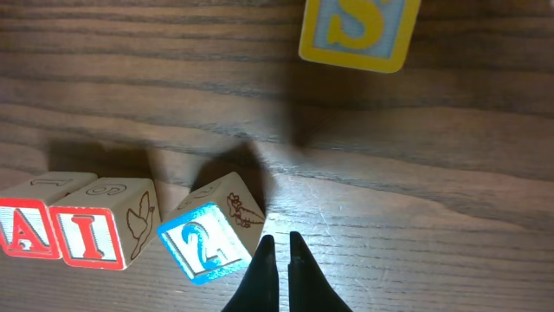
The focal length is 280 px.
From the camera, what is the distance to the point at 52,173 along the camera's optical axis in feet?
0.46

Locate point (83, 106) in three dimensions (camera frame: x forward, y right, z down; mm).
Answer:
(131, -90, -23)

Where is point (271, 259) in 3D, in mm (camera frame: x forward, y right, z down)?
(76, -1, 28)

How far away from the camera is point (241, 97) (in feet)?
0.39

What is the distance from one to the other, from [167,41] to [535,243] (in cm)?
17.9

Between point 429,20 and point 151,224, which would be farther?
point 151,224

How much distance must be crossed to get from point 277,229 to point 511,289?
11.1 cm

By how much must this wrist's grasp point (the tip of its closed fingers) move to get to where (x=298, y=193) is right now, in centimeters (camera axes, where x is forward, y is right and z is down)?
(3.4, 1.1, -1.7)

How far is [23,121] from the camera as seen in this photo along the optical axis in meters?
0.14

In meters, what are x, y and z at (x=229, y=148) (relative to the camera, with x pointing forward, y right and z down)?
(0.127, -0.020, -0.003)

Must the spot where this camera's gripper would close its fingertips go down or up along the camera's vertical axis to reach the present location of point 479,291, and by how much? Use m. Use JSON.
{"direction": "down", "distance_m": 0.030}

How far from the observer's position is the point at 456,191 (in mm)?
118

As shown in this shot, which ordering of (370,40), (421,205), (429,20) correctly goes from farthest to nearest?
(421,205)
(429,20)
(370,40)

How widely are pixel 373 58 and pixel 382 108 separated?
37 millimetres

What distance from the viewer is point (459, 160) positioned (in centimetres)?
11.4

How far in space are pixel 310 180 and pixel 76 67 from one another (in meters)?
0.12

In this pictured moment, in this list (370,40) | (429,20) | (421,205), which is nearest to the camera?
(370,40)

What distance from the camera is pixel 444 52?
0.10 m

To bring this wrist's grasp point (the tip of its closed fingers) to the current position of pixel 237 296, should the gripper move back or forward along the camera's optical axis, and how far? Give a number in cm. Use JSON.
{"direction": "back", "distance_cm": 3.5}

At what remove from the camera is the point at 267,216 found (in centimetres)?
13.5

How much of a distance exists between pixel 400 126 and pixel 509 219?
0.207 feet

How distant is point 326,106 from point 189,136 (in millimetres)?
63

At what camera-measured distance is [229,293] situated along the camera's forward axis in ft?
0.50

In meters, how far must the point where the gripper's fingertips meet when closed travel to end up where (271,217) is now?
0.04

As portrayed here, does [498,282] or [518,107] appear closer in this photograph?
[518,107]

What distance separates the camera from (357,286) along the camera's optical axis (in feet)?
0.46

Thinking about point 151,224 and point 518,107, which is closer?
point 518,107
